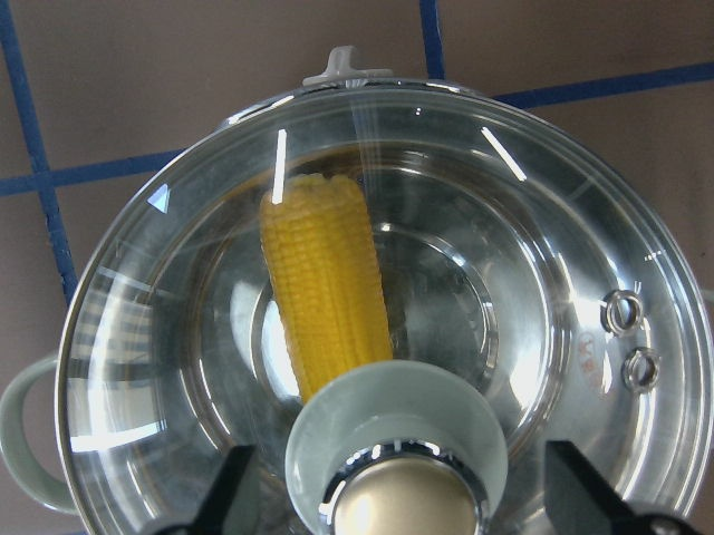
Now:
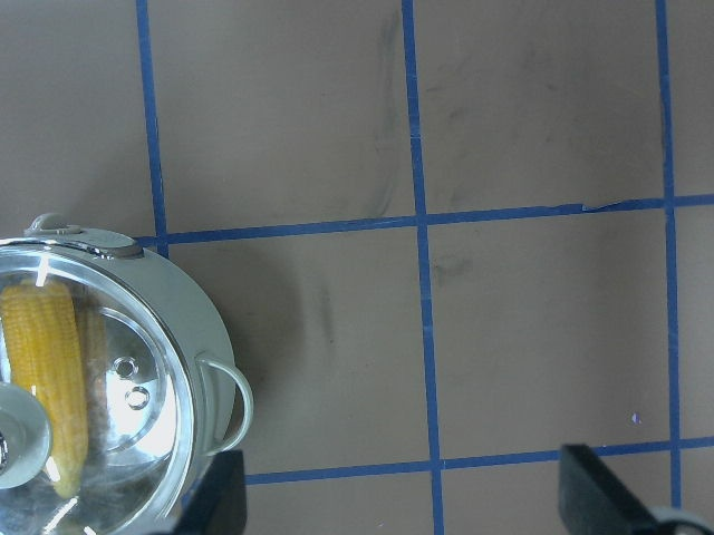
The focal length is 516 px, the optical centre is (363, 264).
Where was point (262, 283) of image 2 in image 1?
hidden
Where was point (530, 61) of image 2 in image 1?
out of view
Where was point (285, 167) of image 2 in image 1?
out of view
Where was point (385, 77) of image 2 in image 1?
out of view
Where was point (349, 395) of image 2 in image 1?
out of view
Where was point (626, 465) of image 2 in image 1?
out of view
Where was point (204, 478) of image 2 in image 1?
on the gripper
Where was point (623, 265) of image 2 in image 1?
out of view
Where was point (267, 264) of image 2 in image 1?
[607, 141]
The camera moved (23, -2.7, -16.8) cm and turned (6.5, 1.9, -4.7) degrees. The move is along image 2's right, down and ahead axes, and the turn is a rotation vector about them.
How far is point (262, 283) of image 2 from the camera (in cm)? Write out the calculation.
In image 1: hidden, so can't triangulate
Estimated depth ≈ 48.7 cm
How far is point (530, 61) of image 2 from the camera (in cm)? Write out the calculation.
In image 1: out of view, so can't triangulate
Estimated depth ≈ 47.7 cm
